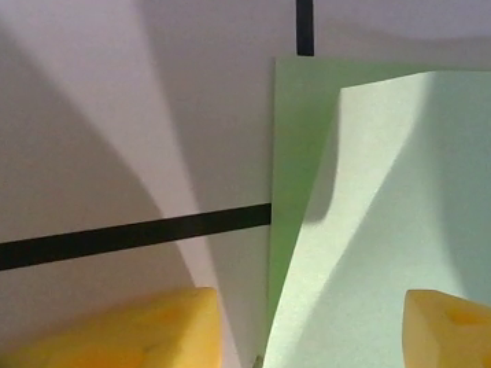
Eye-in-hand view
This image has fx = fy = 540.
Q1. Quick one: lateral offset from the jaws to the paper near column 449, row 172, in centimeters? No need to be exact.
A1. 3 cm right

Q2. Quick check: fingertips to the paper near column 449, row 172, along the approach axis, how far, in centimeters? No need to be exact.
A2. approx. 4 cm

